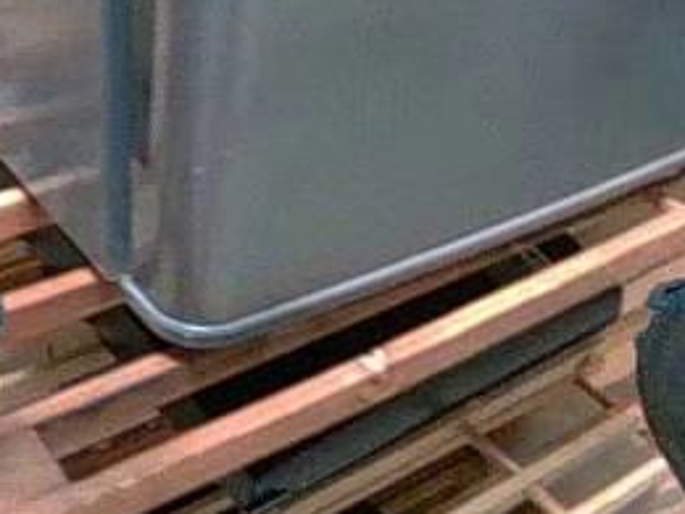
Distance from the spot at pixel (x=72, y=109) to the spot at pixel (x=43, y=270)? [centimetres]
8.5 centimetres.
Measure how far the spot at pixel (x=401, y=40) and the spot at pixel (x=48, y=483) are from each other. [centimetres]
13.9 centimetres.
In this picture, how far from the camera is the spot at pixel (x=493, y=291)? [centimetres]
36.5 centimetres.
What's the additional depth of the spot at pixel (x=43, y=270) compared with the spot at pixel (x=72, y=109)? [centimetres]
6.8 centimetres.
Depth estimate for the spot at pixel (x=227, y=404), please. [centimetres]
30.2 centimetres.
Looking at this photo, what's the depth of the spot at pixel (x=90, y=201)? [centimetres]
28.2 centimetres.
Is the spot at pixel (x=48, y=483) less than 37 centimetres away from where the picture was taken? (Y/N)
Y.
